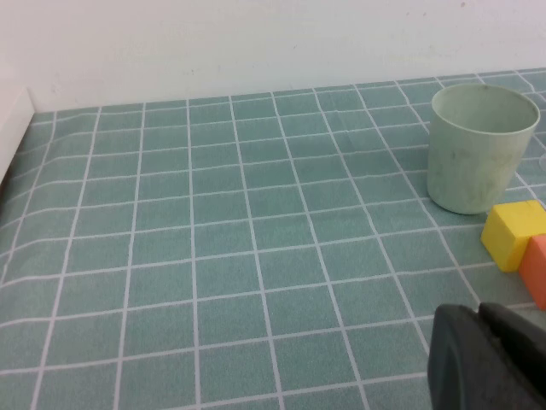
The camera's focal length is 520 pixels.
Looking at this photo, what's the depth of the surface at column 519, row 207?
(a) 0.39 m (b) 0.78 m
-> (a) 0.39 m
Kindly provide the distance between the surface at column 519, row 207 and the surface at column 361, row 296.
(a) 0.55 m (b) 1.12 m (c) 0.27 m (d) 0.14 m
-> (d) 0.14 m
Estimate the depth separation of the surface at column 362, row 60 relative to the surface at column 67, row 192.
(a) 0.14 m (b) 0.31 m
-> (a) 0.14 m
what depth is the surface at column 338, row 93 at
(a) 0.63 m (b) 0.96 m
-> (a) 0.63 m
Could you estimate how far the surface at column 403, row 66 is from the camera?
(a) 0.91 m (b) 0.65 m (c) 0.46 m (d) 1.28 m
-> (b) 0.65 m
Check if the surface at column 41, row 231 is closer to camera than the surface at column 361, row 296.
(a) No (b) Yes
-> (a) No
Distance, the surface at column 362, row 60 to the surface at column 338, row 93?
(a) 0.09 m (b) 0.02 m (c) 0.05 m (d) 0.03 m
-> (c) 0.05 m
